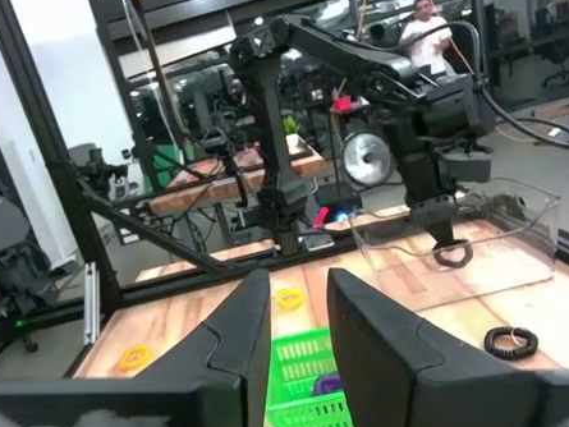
Prompt: If a sheet slid horizontally across the camera's lens and covered the purple keychain seen at column 326, row 384 before the black coiled keychain seen at column 517, row 354, which side did it come in from, right or left?
Response: left

Prompt: A tight bounding box around the purple keychain seen at column 326, row 384 must grow to also include the black coiled keychain seen at column 517, row 354. Which side edge has to be pushed outward, the right or left one?
Response: right

